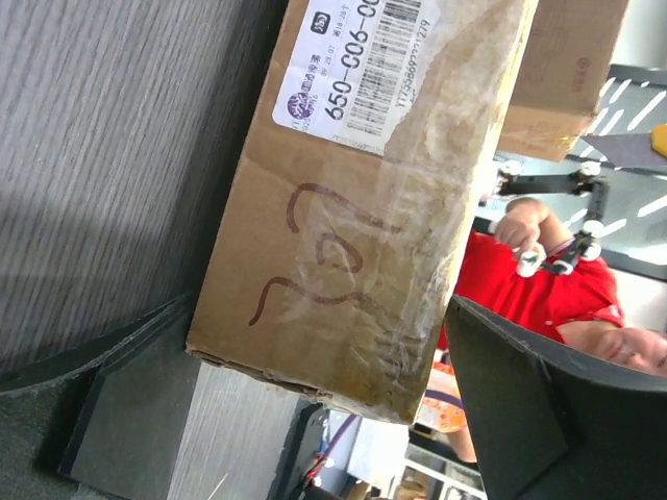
Question: how far do I still have to push forward to be even with the white label
In centimetres, please.
Answer: approx. 3.8 centimeters

Question: Checking: how far is the box at (x=335, y=266) from my camera right now? In centimetres, please.
Answer: approx. 11.9 centimeters

Question: How far left or right of the fingertips is the box at (x=335, y=266)? In centimetres, please.
Answer: right: 0.3 centimeters

Question: Lateral offset, tool tip to the white label? In centimetres, please.
Answer: right: 1.0 centimeters

